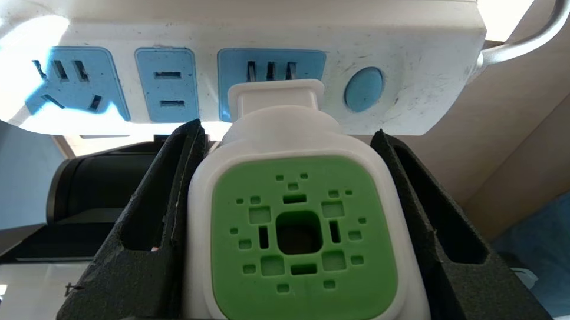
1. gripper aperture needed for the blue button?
approximately 2.1 centimetres
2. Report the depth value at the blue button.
approximately 17.0 centimetres
